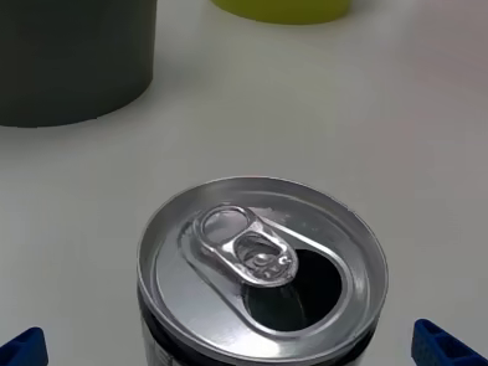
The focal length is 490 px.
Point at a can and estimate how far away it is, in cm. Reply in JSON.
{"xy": [253, 324], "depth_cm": 9.4}
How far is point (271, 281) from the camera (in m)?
0.101
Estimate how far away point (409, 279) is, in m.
0.234
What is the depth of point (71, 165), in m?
0.287
